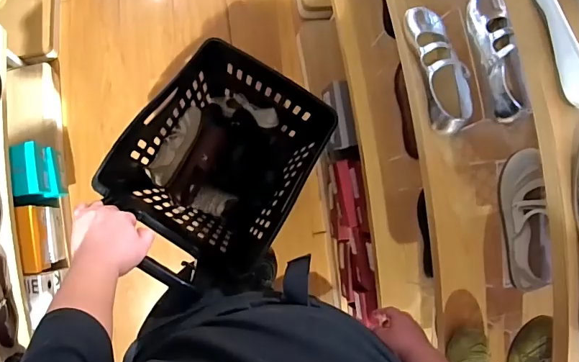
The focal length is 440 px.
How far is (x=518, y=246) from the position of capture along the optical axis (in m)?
0.633

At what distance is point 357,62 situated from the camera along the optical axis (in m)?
1.075

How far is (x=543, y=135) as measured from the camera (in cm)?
46.1

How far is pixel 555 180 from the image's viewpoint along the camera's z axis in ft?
1.490

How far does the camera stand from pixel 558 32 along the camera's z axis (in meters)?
0.413

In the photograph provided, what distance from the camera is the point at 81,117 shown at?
4.600 feet

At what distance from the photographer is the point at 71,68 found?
1368 mm

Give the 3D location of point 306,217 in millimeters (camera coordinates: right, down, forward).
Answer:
(59, 124, 1513)

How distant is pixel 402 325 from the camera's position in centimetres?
68.0

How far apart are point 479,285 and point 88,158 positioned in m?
1.227

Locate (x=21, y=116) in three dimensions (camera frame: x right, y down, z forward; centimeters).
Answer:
(-85.3, -21.3, 122.5)

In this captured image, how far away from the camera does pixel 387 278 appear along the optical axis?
1031 millimetres

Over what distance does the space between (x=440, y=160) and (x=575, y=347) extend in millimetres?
413

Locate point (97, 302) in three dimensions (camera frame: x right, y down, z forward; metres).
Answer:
(-0.228, 0.147, 0.482)

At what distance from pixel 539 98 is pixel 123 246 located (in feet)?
1.874
